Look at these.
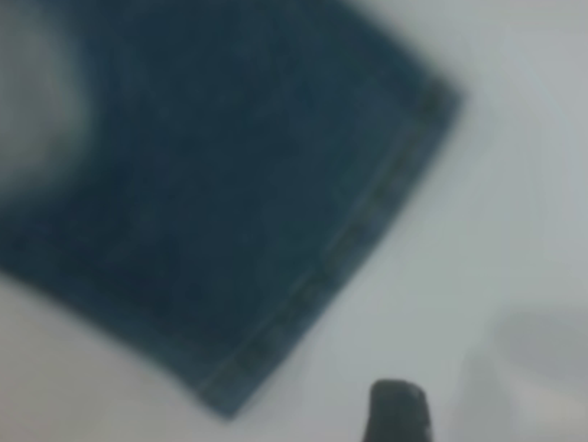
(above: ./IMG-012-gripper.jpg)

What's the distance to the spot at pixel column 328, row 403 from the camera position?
Approximately 35.7 cm.

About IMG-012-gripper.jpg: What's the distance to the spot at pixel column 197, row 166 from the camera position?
Approximately 37.4 cm.

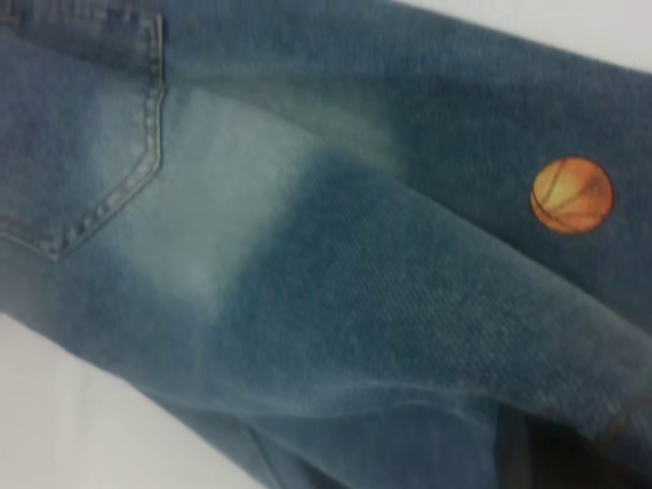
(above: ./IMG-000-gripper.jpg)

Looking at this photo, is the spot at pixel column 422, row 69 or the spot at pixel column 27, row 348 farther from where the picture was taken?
The spot at pixel column 27, row 348.

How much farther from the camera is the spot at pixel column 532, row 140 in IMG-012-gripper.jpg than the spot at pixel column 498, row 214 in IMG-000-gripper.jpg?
12.6 cm.

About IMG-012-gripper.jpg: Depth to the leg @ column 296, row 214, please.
Approximately 36.5 cm.

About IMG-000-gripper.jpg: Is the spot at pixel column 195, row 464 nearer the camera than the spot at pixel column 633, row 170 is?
Nope.

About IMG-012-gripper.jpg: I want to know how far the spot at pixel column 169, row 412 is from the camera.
Approximately 36.7 cm.

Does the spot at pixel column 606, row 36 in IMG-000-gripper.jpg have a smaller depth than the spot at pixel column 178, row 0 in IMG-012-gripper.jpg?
Yep.

